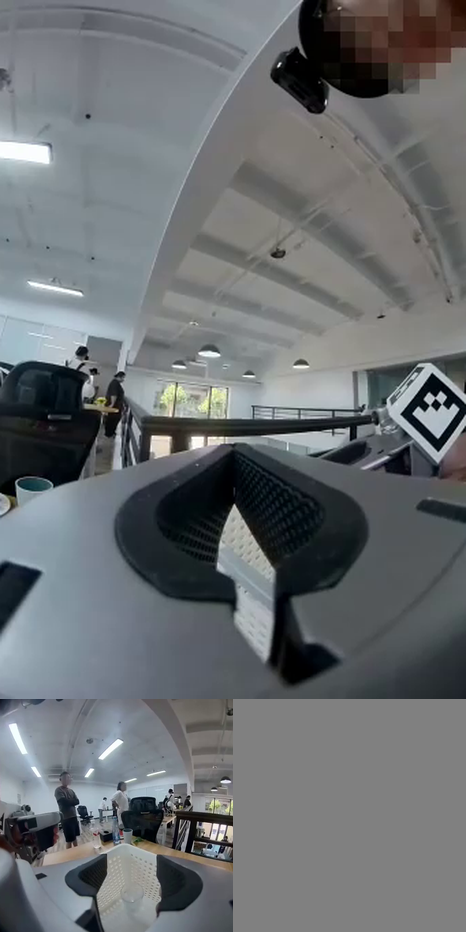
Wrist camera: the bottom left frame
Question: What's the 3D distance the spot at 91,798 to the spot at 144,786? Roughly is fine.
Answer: That's roughly 427 centimeters.

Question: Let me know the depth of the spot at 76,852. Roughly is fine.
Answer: Roughly 54 centimeters from the viewpoint.

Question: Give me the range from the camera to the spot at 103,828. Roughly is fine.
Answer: The depth is 381 centimeters.

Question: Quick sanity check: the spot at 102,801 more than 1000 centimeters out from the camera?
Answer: no

